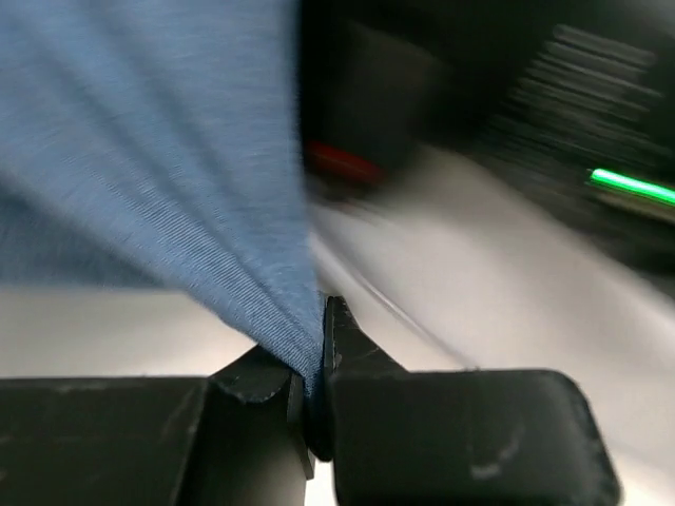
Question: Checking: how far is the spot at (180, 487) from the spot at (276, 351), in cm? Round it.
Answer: ~6 cm

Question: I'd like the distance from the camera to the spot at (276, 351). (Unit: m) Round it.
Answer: ~0.09 m

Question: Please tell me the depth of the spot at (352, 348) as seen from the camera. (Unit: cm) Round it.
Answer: ~10 cm

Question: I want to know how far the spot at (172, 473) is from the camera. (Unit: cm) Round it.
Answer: ~3 cm

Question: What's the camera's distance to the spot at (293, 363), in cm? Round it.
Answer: ~9 cm

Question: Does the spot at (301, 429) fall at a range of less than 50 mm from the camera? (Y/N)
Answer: N

